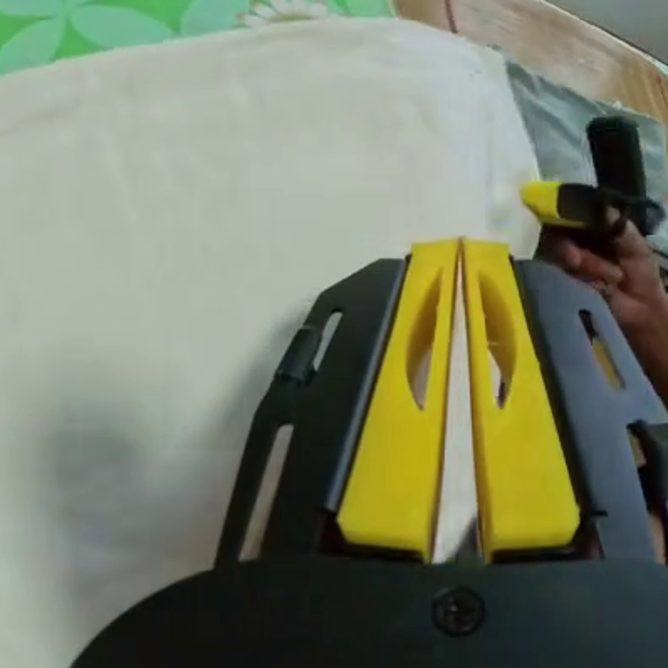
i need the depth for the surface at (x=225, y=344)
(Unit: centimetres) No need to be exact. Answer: It's about 19 centimetres away.
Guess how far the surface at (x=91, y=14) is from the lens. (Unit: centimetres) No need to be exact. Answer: 22 centimetres from the camera.
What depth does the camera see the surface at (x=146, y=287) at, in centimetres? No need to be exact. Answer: It's roughly 18 centimetres from the lens.
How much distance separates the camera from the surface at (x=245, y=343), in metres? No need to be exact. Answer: Maybe 0.19 metres.
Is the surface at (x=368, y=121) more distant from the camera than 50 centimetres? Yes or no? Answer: No.
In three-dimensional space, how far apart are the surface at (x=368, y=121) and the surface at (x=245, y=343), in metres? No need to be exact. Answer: Estimated: 0.13 metres.
